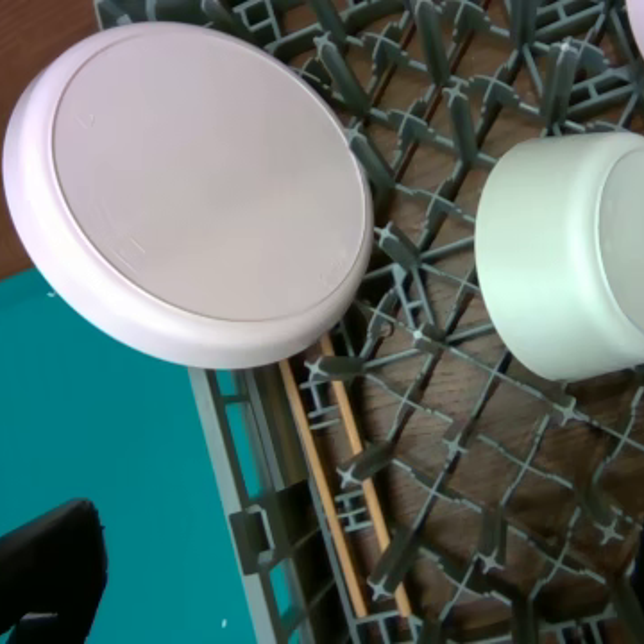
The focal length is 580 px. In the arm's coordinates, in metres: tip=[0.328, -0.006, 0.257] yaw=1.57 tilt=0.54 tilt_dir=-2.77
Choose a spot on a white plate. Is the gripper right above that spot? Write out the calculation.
White plate: at (195, 197)
Where the gripper would land: (463, 408)
Offset right in the picture ~ -0.113 m
Offset up in the picture ~ 0.102 m
Picture right, in the arm's axes = (cos(yaw), sin(yaw)) = (cos(1.57), sin(1.57)) = (0.001, 1.000)
Picture up, in the arm's axes = (-sin(yaw), cos(yaw)) = (-1.000, 0.001)
Move = offset right * picture right + offset up * picture up = -0.113 * (0.001, 1.000) + 0.102 * (-1.000, 0.001) = (-0.102, -0.113) m
Target = tip + move = (0.328, -0.006) + (-0.102, -0.113) = (0.226, -0.119) m
Length of the move = sqrt((-0.102)**2 + (-0.113)**2) = 0.152 m
Lined up (within 0.02 m)? 0.152 >= 0.02, so no
